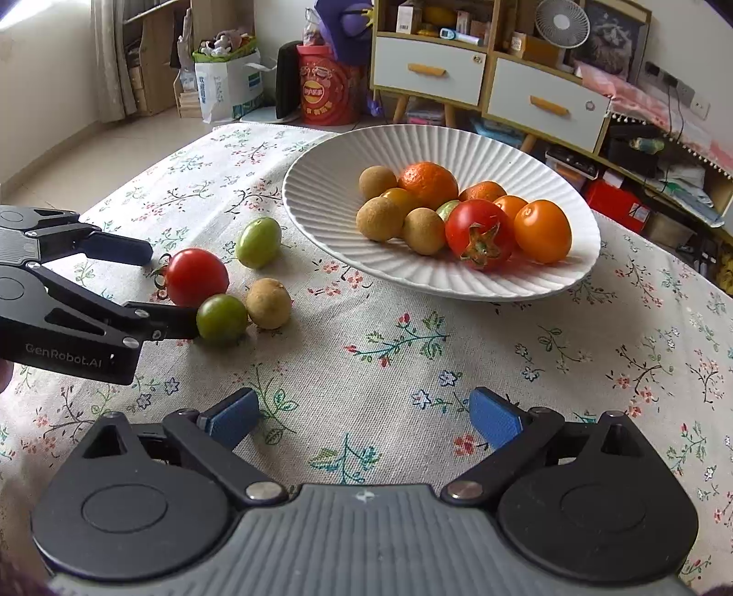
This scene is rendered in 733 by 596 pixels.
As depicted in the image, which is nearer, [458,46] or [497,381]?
[497,381]

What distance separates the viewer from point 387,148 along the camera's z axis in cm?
25.8

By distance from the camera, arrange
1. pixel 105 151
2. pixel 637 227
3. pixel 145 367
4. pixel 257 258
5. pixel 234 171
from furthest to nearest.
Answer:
pixel 105 151 → pixel 637 227 → pixel 234 171 → pixel 257 258 → pixel 145 367

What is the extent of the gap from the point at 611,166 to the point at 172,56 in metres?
1.897

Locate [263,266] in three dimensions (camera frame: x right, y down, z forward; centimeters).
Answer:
(-6.3, -2.8, 20.5)

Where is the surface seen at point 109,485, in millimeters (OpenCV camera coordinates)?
(-49, 34, 46)

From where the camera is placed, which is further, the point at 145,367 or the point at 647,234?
the point at 647,234

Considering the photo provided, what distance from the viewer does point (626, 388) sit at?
15.5 centimetres

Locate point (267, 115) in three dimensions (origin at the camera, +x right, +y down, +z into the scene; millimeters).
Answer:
(-413, -839, 1244)

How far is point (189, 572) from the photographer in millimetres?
33

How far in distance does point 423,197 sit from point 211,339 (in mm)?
150

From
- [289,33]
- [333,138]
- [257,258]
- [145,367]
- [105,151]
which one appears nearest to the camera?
[145,367]

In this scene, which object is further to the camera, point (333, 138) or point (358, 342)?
point (333, 138)

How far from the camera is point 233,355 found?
0.546ft

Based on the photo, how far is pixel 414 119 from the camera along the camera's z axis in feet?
3.417

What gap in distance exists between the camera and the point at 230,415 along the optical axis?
10.2 centimetres

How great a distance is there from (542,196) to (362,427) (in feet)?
0.682

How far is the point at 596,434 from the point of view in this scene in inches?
2.68

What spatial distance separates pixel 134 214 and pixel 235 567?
1.043 ft

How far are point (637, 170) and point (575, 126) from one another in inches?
9.55

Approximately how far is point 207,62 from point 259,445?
1567 mm

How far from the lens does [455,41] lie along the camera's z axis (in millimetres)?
745

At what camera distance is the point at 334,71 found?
102.7cm
